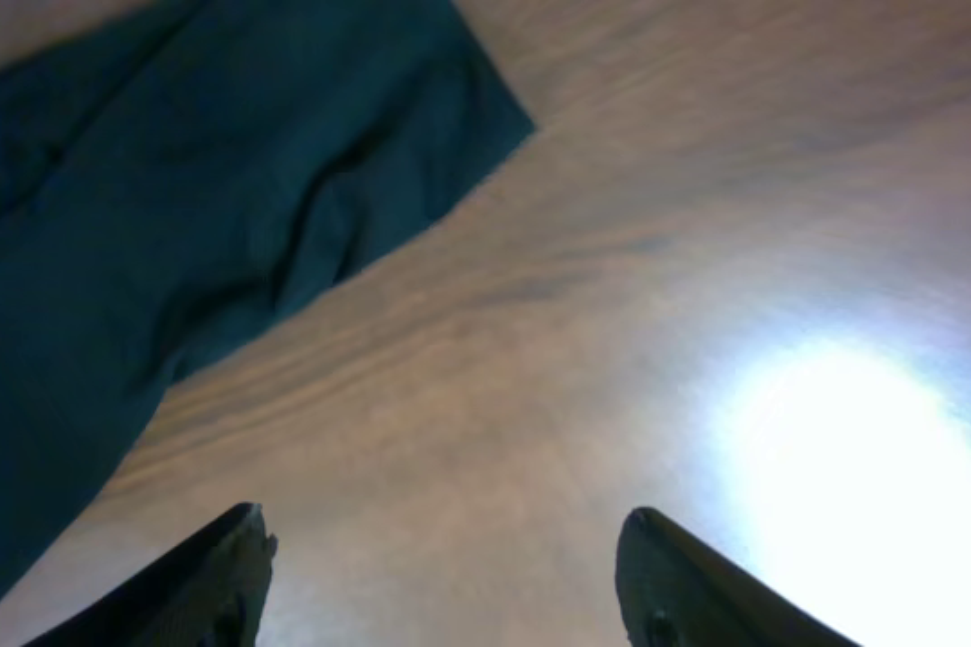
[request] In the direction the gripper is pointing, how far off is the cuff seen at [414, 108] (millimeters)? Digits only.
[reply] 207
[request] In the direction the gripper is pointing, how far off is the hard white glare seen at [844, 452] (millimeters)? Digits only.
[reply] 147
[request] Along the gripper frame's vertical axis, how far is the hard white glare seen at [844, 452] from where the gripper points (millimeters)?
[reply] down 94
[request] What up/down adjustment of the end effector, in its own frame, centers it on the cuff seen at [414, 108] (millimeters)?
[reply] up 49
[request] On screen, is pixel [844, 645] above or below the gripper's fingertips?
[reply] Below
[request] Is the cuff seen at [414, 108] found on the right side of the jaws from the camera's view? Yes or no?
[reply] No
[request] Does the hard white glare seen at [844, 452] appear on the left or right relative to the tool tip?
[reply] right
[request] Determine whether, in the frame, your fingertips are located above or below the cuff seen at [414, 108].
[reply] Below
